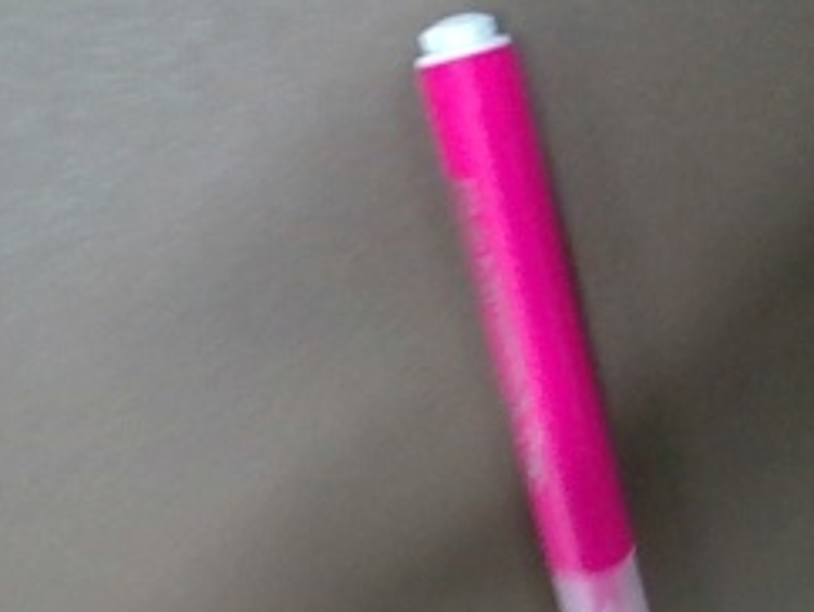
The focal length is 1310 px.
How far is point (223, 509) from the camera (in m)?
0.241
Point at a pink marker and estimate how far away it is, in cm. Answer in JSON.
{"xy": [469, 68], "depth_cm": 21.1}
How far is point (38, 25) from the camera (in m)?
0.216
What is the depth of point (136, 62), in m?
0.219
